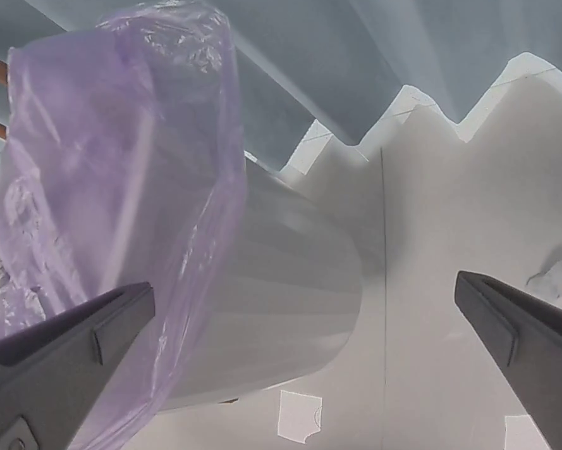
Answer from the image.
Measured from the camera, the spot at pixel (444, 212) is 19.2 inches away.
The nearer to the camera, of the spot at pixel (399, 193) and the spot at pixel (483, 234), is the spot at pixel (483, 234).
Measured from the camera, the farther of the spot at pixel (356, 358) and the spot at pixel (303, 95) is the spot at pixel (356, 358).
The estimated depth of the spot at pixel (522, 111) from the camera is 16.6 inches.
The estimated distance from the spot at pixel (303, 95) to the spot at pixel (356, 358) is 16.6 inches.
The distance between the lens and the spot at pixel (364, 185) is 23.4 inches.
distance from the spot at pixel (444, 212) to the spot at pixel (364, 185) is roughly 6.3 inches
